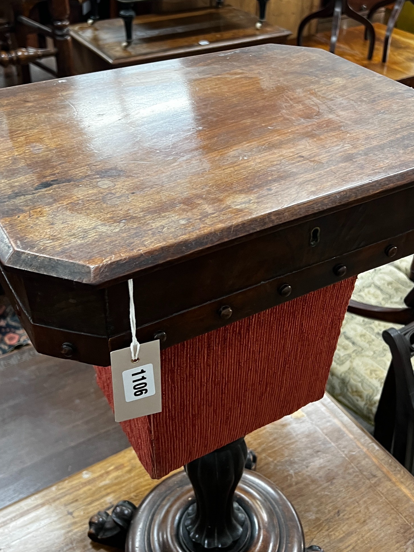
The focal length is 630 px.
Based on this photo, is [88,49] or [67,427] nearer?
[67,427]

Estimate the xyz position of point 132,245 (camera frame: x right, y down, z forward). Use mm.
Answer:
(-64, -27, 543)

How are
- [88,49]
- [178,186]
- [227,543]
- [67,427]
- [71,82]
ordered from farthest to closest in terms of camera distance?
1. [88,49]
2. [67,427]
3. [227,543]
4. [71,82]
5. [178,186]

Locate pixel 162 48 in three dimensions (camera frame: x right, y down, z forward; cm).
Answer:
(-17, -88, 236)

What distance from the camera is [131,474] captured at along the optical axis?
123cm

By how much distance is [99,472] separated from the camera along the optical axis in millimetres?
1222

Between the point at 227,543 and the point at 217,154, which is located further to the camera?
the point at 227,543

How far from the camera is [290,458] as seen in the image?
49.2 inches

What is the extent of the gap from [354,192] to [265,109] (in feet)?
0.71

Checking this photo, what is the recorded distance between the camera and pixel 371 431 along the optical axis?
67.6 inches

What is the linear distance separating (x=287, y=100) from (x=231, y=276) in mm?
302

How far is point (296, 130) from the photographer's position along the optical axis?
72cm

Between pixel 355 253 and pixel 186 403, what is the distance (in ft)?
0.92

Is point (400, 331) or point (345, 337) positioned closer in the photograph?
point (400, 331)

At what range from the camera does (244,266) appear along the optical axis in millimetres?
625

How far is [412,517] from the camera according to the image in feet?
3.68

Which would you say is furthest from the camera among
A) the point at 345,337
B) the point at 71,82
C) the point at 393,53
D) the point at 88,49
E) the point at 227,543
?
the point at 393,53

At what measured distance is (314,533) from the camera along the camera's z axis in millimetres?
1124

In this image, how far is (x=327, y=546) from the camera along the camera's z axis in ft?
3.61

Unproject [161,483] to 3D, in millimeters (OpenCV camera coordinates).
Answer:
(-81, 371, 1163)

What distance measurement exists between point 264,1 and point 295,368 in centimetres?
212

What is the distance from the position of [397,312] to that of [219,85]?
93 cm

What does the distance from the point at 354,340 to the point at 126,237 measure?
4.01 ft
